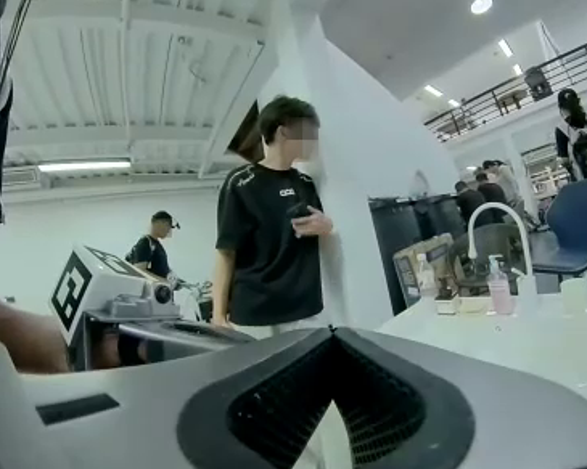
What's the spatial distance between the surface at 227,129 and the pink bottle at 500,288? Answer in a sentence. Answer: A string stretched from the surface at 227,129 to the pink bottle at 500,288 would measure 2.9 metres.
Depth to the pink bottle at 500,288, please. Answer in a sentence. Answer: The pink bottle at 500,288 lies at roughly 0.6 metres from the camera.
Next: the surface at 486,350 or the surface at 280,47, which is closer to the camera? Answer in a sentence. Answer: Depth-wise, of the surface at 486,350 and the surface at 280,47, the nearer is the surface at 486,350.
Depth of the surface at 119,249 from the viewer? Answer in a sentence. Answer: The distance between the lens and the surface at 119,249 is 3.5 metres.
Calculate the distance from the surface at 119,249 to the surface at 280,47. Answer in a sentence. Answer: A straight line from the surface at 119,249 to the surface at 280,47 would be 3.8 metres long.
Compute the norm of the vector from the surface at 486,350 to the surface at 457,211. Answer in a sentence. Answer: Measured in 3D, the distance from the surface at 486,350 to the surface at 457,211 is 2.0 metres.
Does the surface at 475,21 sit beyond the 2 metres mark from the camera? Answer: yes
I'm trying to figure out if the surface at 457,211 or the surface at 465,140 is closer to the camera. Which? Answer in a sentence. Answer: The nearer to the camera, of the surface at 457,211 and the surface at 465,140, is the surface at 457,211.
